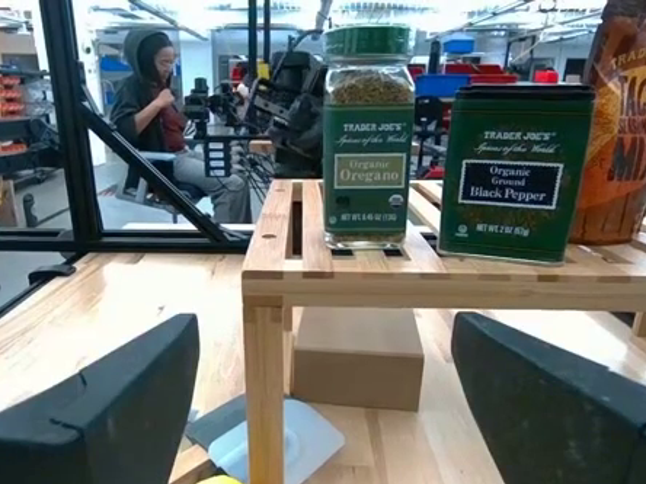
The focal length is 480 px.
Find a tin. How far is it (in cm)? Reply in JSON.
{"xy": [515, 166], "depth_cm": 22.3}
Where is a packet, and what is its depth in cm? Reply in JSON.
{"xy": [642, 118], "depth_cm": 24.0}
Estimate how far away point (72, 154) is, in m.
0.72
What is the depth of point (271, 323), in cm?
22.6
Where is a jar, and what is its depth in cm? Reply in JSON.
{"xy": [368, 131], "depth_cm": 22.3}
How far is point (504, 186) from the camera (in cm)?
22.8
